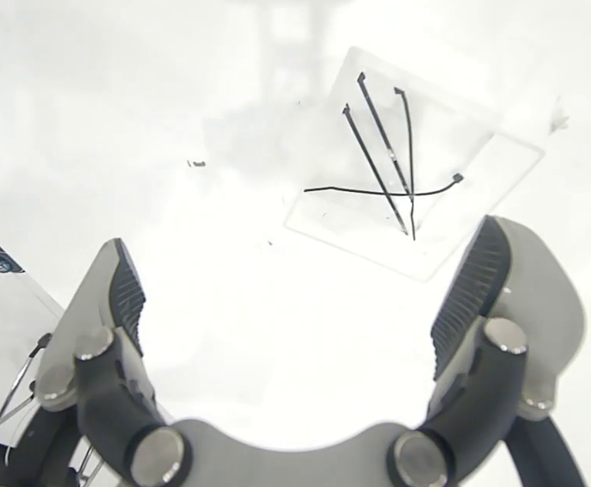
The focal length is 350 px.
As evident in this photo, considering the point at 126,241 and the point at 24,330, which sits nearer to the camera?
the point at 126,241

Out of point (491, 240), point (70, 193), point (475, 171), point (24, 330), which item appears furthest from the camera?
point (24, 330)

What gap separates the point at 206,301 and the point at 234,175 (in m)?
0.129

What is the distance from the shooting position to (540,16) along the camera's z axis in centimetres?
15.0

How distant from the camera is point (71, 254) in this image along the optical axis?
0.936 feet

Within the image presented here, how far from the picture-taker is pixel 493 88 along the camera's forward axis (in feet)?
0.559

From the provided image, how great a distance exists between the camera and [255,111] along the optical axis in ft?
0.629

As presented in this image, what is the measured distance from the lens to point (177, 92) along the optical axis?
19.0 centimetres

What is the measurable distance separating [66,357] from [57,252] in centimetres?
24.7

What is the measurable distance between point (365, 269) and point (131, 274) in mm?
179

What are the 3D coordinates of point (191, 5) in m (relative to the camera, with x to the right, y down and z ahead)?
(-0.052, -0.120, 0.162)

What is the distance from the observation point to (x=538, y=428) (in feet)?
0.253

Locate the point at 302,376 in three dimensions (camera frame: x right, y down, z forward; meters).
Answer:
(0.006, 0.129, 0.350)

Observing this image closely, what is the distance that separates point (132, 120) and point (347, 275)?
18.0 cm

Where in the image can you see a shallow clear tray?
(506, 152)

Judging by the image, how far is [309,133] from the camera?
0.196m

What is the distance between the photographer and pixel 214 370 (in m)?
0.364

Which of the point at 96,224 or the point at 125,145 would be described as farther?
the point at 96,224
